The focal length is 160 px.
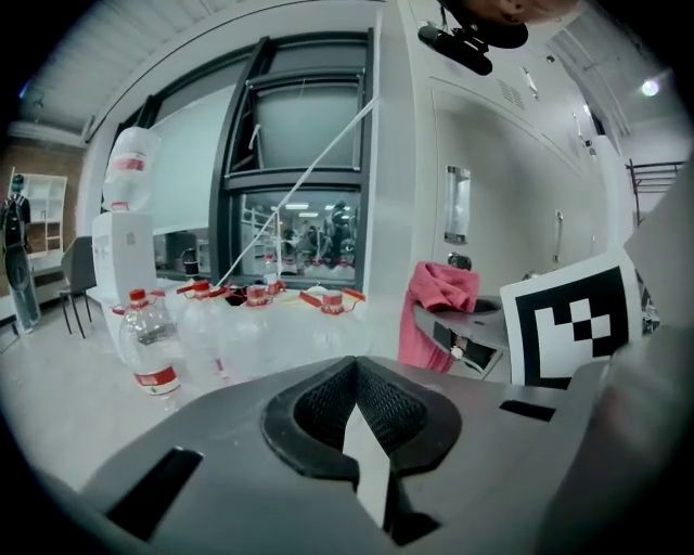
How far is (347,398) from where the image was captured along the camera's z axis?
0.295 ft

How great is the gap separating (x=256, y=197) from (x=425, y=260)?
1202mm

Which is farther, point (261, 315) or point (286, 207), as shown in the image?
point (286, 207)

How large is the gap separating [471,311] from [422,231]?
11.9 cm

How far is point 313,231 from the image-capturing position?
1.114 m

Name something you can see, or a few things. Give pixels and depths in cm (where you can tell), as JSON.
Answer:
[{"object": "dark-framed window", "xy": [303, 193]}, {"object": "water dispenser", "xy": [126, 245]}, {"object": "cloth", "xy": [444, 284], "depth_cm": 15.0}]

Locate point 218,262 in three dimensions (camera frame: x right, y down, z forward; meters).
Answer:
(-0.848, -0.086, 0.881)

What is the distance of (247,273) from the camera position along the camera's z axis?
1134 mm

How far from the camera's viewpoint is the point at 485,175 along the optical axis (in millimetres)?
188

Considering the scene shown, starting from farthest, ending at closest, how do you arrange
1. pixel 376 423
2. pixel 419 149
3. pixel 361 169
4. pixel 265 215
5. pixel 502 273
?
pixel 265 215 > pixel 361 169 > pixel 502 273 > pixel 419 149 > pixel 376 423

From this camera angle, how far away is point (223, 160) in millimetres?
740

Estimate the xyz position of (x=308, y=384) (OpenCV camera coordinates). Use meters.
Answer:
(-0.021, 0.054, 0.071)

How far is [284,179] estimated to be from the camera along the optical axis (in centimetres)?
81.0

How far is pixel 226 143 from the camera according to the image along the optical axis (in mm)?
706

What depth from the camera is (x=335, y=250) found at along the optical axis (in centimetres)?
115.6

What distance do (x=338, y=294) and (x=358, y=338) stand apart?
0.472 ft

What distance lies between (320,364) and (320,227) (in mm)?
1099

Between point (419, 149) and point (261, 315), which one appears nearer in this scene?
point (419, 149)
